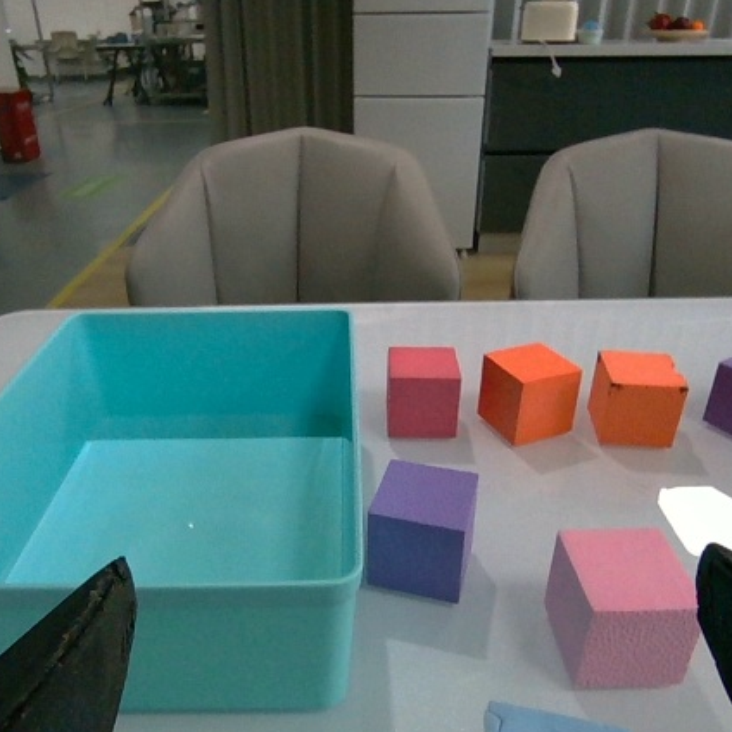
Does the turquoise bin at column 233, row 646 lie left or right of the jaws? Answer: left
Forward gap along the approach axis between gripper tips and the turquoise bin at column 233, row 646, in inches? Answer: 5.8
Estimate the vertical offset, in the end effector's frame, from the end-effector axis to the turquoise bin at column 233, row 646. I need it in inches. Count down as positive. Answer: +7.5
